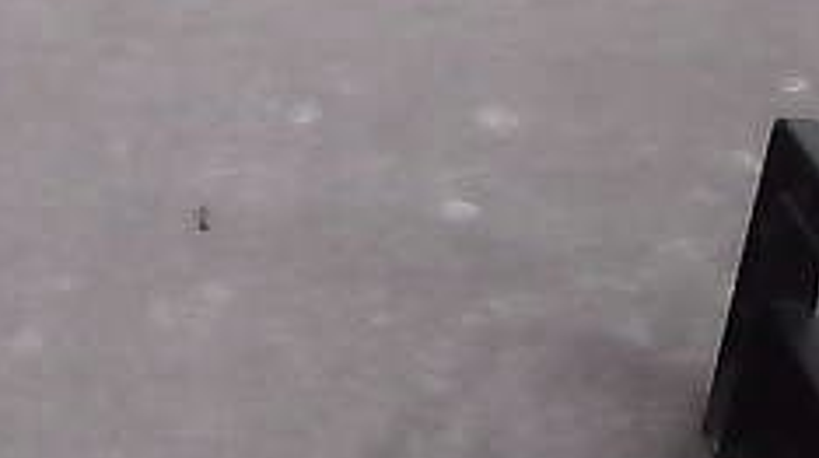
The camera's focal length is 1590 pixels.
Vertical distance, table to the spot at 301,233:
0 millimeters
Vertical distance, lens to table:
207 millimeters
